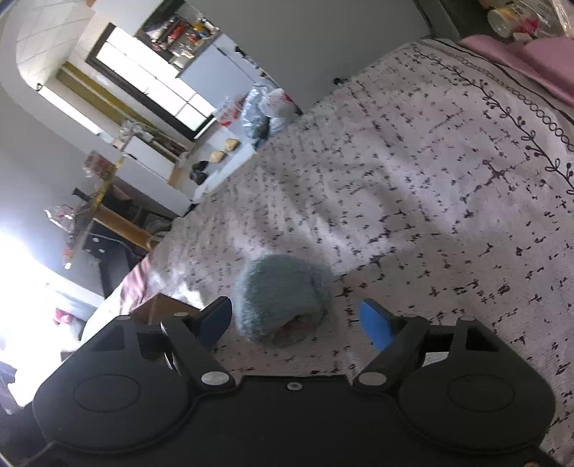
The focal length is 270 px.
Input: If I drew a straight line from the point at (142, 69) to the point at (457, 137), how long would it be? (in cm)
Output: 333.7 centimetres
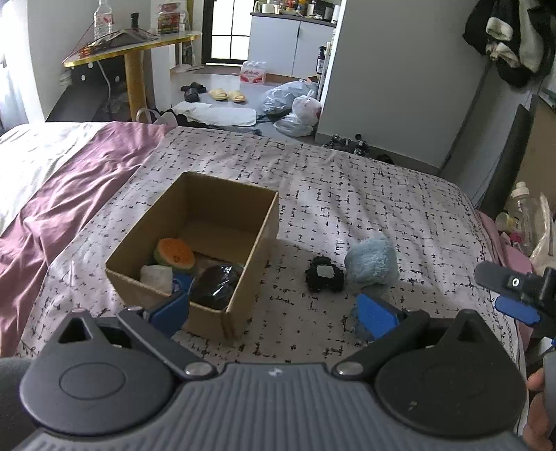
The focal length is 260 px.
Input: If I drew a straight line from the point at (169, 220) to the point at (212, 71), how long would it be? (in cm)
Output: 288.6 centimetres
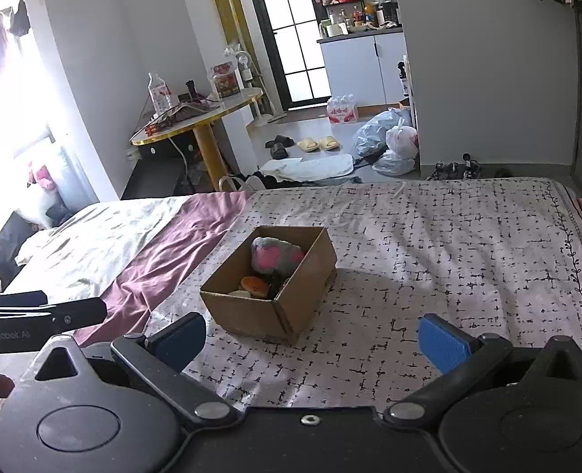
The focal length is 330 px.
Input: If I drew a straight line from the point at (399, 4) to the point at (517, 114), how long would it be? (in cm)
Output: 79.8 centimetres
